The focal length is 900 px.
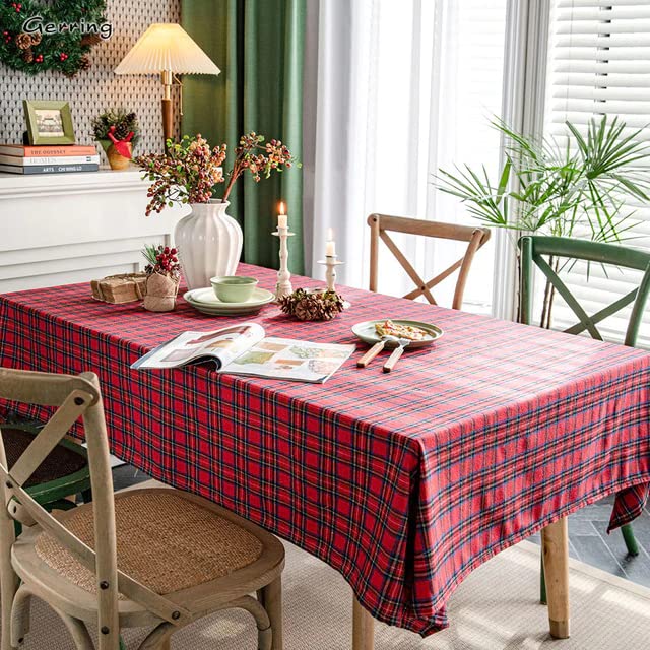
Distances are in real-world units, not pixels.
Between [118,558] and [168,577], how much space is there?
12 centimetres

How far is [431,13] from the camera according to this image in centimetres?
350

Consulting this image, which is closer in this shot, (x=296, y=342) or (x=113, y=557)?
(x=113, y=557)

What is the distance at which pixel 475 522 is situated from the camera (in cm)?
164

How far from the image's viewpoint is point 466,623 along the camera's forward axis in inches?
90.8

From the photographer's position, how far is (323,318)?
2289 millimetres

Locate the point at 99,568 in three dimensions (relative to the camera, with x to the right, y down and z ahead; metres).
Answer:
(-0.38, 0.41, 1.50)

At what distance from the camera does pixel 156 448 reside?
2010 mm

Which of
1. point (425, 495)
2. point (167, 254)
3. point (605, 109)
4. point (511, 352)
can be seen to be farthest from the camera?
point (605, 109)

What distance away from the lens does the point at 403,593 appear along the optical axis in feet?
4.93

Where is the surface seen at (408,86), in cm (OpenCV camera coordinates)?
(34, -96, 362)

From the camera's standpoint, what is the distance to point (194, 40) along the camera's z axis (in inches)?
161

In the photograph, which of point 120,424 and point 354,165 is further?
point 354,165

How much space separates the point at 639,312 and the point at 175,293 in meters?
1.22

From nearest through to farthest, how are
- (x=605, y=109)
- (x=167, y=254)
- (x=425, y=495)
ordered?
(x=425, y=495)
(x=167, y=254)
(x=605, y=109)

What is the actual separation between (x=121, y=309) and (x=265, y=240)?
1798 mm

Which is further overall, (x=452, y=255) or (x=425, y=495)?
(x=452, y=255)

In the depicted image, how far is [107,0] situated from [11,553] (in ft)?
9.02

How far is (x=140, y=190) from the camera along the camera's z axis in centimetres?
362

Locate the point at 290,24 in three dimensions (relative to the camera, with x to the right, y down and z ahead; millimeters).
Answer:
(-141, -1244, 3744)

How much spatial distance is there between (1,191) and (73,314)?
112 centimetres

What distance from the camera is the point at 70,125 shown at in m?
3.55

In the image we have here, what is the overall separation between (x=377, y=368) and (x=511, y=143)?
172cm
